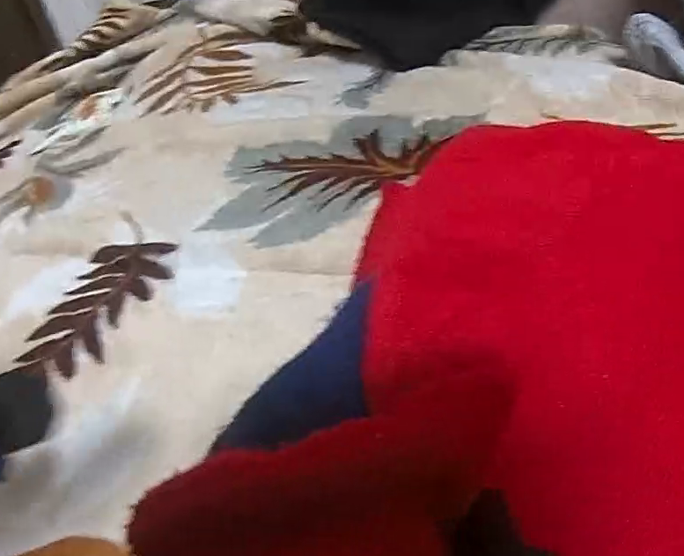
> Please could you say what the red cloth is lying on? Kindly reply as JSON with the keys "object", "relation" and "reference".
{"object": "red cloth", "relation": "on", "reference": "cream leaf-patterned fabric"}
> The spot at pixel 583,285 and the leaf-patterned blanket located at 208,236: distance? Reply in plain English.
Looks like 206 mm.
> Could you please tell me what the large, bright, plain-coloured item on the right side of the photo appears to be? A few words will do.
A red piece of fabric
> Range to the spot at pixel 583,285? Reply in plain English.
About 137 mm.
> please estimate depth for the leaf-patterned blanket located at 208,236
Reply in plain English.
That's 289 mm.
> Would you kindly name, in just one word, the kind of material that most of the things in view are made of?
Fabric
